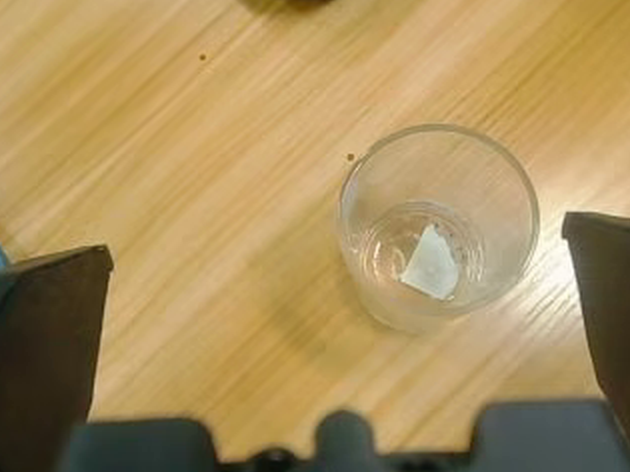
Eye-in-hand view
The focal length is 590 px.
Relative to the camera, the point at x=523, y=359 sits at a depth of 11.0 in.
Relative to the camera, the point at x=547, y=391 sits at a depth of 10.8 in.
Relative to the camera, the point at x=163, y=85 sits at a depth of 13.1 in.
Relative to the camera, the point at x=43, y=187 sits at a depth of 12.7 in.
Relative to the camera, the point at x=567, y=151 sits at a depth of 12.0 in.
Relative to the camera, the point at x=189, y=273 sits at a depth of 12.0 in.
